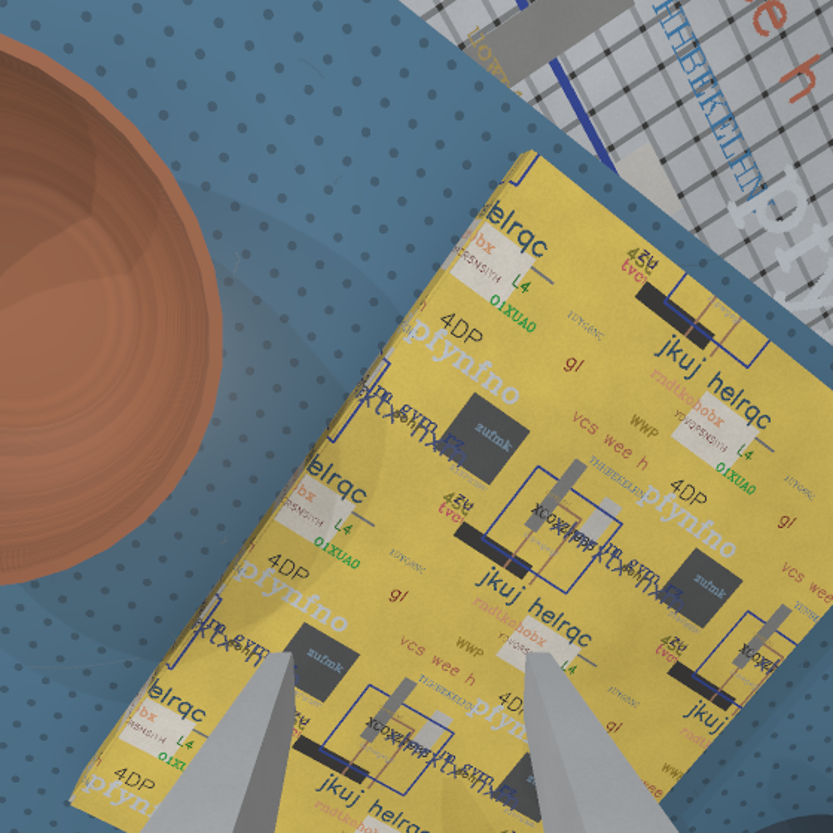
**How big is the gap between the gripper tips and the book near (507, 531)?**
About 0.063 meters

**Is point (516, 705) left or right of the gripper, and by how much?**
0.033 meters to the right

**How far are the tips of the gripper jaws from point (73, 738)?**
About 0.134 meters

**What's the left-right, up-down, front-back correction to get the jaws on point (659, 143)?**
0.070 meters to the right, 0.118 meters up, 0.076 meters forward

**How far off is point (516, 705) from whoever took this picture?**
About 0.234 meters

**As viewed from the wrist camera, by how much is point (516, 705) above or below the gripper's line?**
0.047 meters down

